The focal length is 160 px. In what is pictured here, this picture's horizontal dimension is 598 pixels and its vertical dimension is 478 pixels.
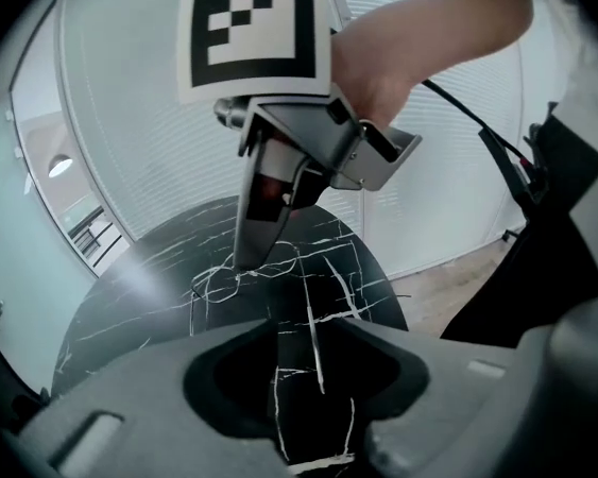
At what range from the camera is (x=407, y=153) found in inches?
4.57

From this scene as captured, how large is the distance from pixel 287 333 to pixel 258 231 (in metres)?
0.098

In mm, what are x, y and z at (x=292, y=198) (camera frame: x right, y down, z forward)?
(-5, -32, 122)

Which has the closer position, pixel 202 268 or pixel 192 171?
pixel 202 268

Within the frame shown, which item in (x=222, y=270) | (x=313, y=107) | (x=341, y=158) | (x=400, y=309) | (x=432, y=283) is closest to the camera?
(x=313, y=107)

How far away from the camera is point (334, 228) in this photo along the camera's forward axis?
243 mm

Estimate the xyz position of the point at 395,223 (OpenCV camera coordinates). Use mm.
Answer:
(455, -75, 681)

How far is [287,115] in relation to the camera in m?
0.082

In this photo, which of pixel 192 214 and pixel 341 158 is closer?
pixel 341 158

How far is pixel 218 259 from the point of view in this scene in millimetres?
250

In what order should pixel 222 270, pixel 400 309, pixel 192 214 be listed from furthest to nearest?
pixel 192 214 → pixel 222 270 → pixel 400 309

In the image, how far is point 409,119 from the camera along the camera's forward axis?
0.417m

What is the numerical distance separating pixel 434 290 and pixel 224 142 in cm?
146.5

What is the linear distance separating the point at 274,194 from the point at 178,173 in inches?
23.65

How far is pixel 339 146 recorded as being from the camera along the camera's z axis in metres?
0.098

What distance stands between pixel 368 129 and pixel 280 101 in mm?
81

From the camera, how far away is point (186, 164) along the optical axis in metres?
0.477

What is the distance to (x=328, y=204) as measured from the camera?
0.606m

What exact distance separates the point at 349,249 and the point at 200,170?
57.0 centimetres

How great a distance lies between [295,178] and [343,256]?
4.72 inches

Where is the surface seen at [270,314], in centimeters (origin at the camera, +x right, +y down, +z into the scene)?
(-3.0, 7.9, 15.6)

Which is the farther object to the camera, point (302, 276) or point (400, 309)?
point (302, 276)

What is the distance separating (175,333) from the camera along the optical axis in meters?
0.156
